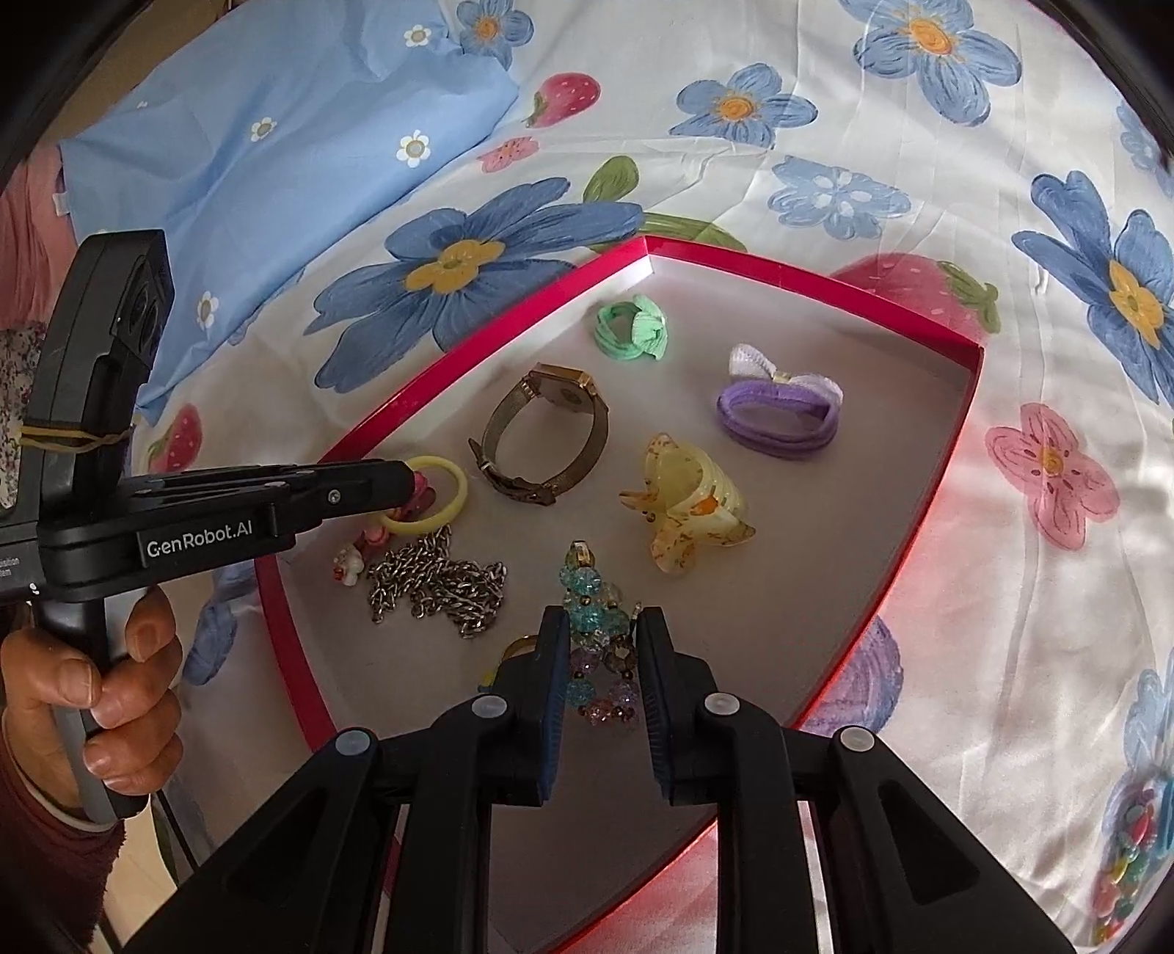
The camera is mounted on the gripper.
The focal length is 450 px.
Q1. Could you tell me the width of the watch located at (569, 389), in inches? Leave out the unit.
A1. 2.3

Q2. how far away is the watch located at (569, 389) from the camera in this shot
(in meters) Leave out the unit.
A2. 0.188

